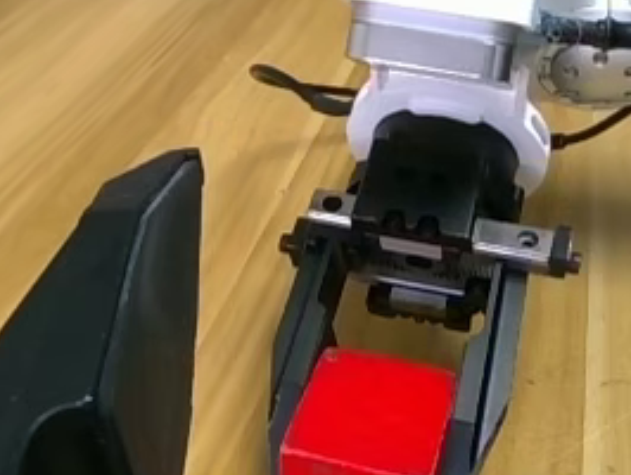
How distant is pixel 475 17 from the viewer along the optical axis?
0.25 m

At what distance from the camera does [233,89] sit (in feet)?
1.70

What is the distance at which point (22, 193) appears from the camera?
43.1 centimetres

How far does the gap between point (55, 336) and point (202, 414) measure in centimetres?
24.4

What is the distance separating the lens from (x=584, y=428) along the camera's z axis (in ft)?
1.03

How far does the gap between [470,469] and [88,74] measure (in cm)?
35.7

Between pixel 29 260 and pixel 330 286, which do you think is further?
pixel 29 260

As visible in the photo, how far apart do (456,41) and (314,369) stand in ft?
0.33

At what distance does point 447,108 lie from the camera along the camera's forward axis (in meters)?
0.28

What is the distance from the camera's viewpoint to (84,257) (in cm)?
9.1

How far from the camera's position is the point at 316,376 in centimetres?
26.9

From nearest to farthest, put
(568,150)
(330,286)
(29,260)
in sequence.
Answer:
(330,286) → (29,260) → (568,150)

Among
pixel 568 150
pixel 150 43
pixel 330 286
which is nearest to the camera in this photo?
pixel 330 286

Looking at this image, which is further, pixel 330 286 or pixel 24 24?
pixel 24 24

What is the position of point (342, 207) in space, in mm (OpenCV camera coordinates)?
(9, -9, 287)

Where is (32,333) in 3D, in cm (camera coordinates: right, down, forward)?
(-2.4, 0.8, 8.2)

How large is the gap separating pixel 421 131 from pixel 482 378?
7.5 centimetres

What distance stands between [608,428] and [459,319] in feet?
0.20

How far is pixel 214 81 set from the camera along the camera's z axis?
0.53 m

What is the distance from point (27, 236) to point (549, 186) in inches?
9.24

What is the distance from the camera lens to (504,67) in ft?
0.87

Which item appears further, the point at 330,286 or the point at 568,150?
the point at 568,150

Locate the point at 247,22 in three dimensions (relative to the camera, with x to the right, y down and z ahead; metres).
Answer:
(-0.043, -0.138, 0.591)
